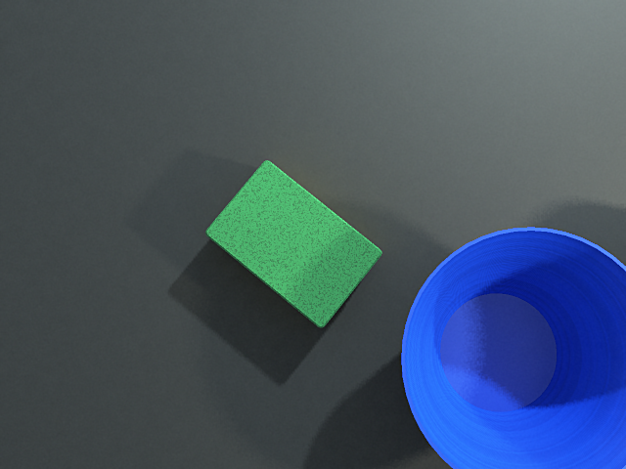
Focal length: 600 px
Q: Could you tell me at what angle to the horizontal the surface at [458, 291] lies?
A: Approximately 62°.
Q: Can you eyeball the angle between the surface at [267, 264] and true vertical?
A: Approximately 90°.
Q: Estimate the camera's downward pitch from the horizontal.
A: Approximately 83°.
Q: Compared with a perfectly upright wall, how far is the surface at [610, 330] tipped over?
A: Approximately 28°.
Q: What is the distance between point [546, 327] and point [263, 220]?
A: Approximately 0.196 meters.
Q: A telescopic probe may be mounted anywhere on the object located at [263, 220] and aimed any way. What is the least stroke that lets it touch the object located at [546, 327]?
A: Approximately 0.040 meters.
